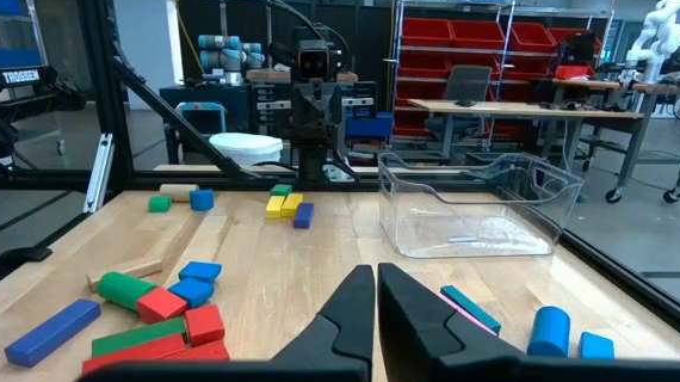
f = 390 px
<question>Looking from the camera, on which side of the blue bar block at (55, 331) would you fail to find the red block at (204, 322), left or right?</question>
<answer>left</answer>
<question>Suppose the picture is reflected across a vertical line. Would the blue bar block at (55, 331) then sit to the left or right of the red block at (204, 322)?</question>
<answer>right</answer>
